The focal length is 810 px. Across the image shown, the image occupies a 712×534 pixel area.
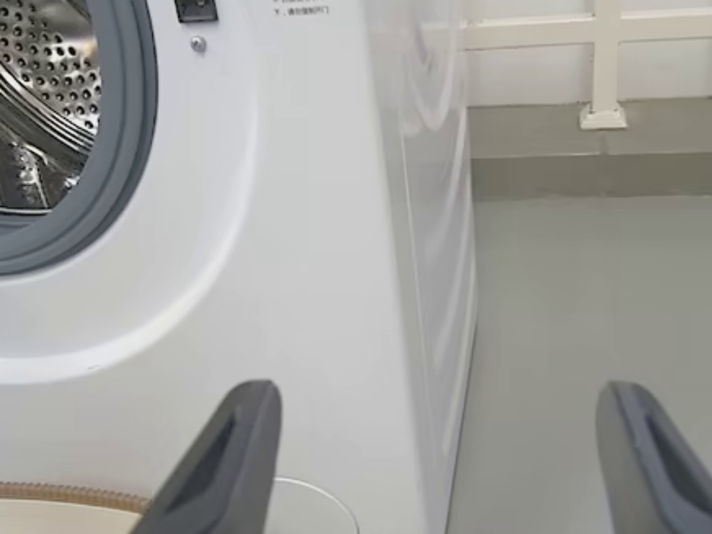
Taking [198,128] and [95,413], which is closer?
[198,128]

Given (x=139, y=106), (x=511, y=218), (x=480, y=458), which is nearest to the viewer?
(x=139, y=106)

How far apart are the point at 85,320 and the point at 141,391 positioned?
0.197 feet

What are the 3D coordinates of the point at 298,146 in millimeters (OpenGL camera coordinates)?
(-31, 64, -434)

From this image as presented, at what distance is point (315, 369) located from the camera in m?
0.512

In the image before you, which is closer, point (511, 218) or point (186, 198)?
point (186, 198)

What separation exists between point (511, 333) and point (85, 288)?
515 mm

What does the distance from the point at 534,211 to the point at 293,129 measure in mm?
795

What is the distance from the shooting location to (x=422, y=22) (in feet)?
1.752

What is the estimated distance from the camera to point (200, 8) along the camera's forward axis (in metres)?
0.424

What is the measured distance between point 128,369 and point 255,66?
0.766ft

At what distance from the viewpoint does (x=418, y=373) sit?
0.521m

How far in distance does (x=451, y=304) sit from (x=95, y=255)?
307 millimetres

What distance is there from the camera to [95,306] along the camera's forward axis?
545 mm

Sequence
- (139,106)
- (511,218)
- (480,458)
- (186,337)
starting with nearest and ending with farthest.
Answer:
(139,106) → (186,337) → (480,458) → (511,218)

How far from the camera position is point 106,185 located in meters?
0.489

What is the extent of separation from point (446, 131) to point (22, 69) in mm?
399

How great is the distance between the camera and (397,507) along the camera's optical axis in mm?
563

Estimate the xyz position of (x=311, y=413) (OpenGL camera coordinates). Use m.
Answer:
(-0.029, -0.097, -0.533)

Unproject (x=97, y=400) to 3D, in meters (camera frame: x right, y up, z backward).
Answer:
(-0.177, -0.093, -0.565)

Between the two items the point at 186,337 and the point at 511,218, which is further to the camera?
the point at 511,218

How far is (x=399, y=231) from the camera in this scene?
0.462m

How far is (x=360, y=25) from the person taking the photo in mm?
392
